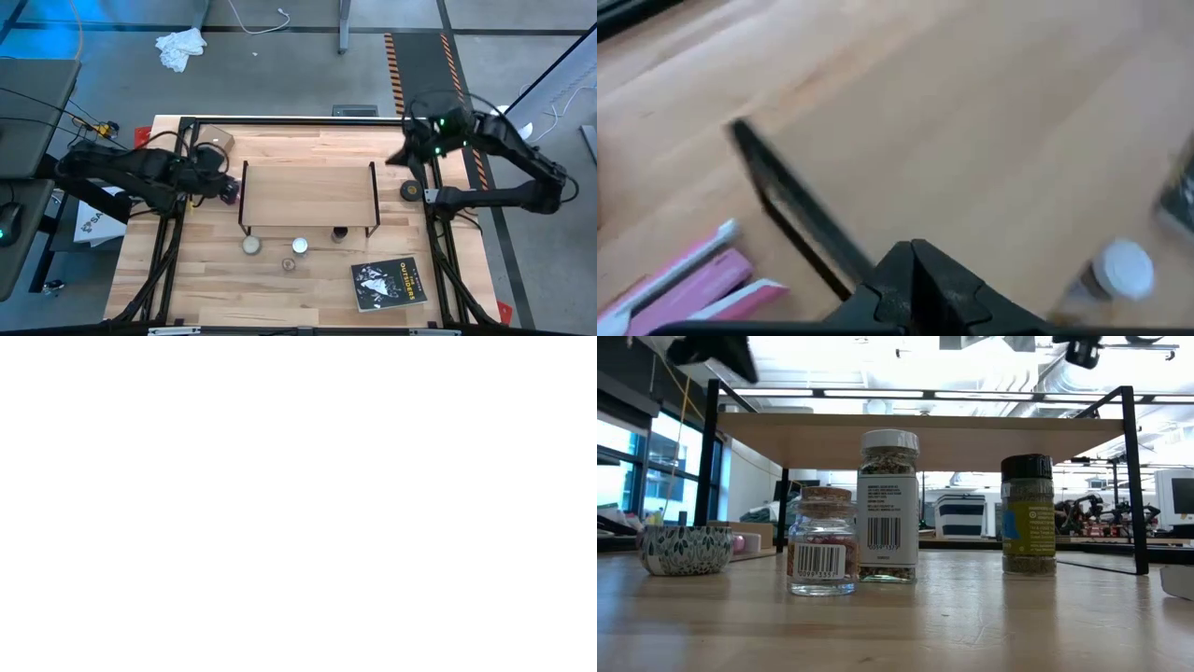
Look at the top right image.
The planar move that aligns the end effector with the white-capped jar @ (1116, 271) is 7.1 inches to the right and 3.7 inches down.
Along the gripper's pointing direction, the white-capped jar @ (1116, 271) lies ahead of the fingertips by 5.6 inches.
